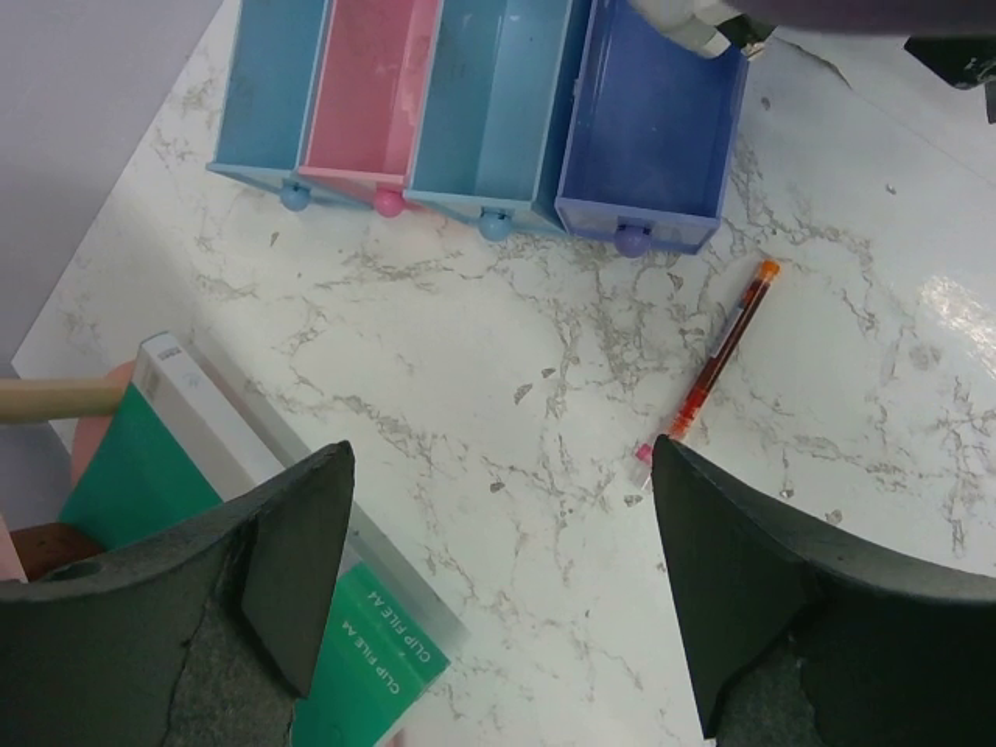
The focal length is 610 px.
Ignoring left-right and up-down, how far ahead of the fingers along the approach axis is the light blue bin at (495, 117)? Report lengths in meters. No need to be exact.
0.28 m.
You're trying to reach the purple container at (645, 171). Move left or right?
Right.
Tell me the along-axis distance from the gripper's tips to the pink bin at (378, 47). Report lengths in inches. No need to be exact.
12 in.
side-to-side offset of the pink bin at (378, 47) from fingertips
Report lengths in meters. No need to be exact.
0.08 m to the left.
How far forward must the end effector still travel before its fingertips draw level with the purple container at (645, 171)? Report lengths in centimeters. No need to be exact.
22 cm.
